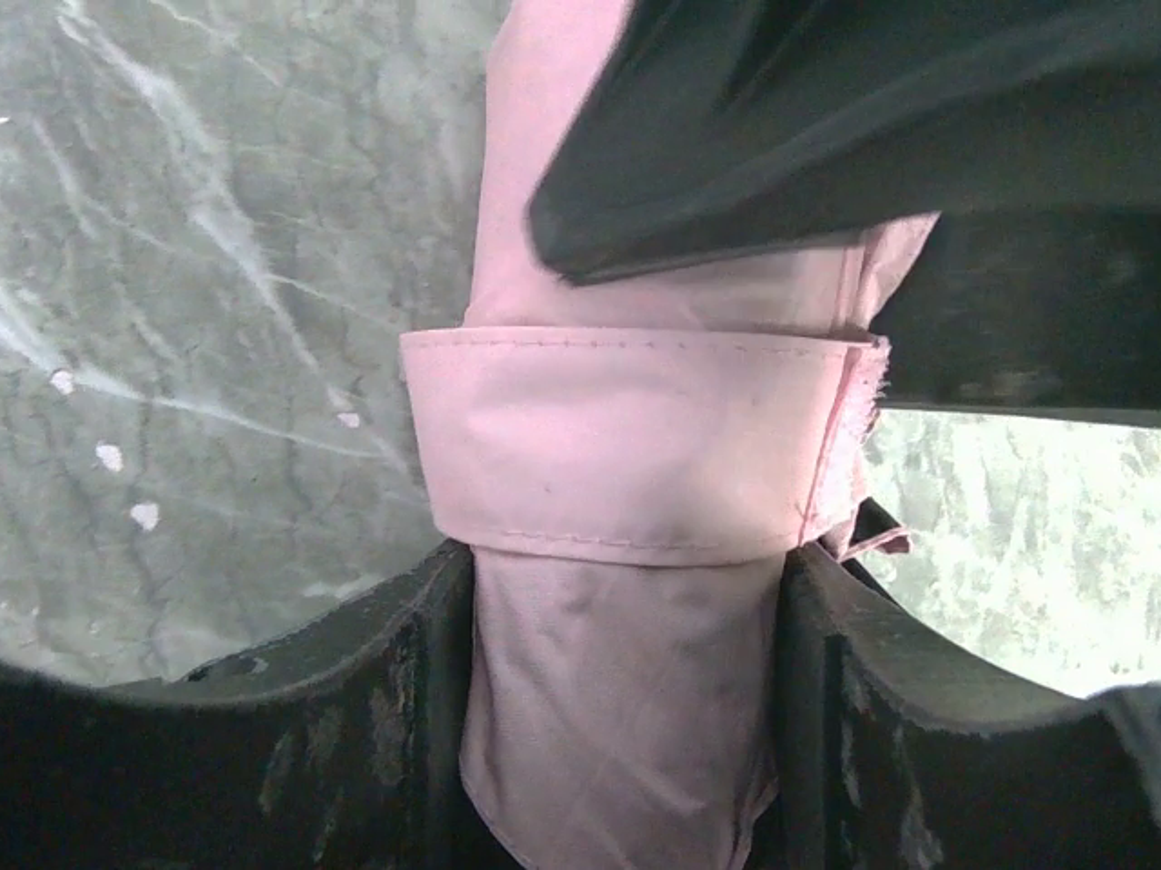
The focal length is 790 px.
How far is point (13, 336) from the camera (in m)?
0.12
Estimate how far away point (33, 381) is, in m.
0.12
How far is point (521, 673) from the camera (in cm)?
10.7
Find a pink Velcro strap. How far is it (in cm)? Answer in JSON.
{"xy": [628, 444], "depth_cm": 10.0}
